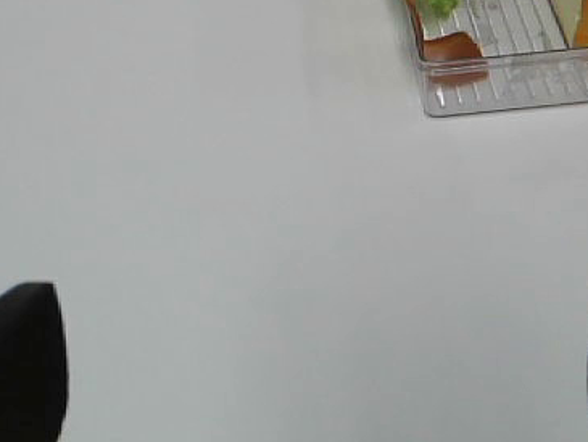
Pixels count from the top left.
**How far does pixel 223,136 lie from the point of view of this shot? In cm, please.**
Roughly 47 centimeters from the viewpoint.

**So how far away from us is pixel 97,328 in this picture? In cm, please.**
Somewhere near 41 centimeters.

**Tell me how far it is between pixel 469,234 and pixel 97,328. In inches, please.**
About 8 inches, straight-line.

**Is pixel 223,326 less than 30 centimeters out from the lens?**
no

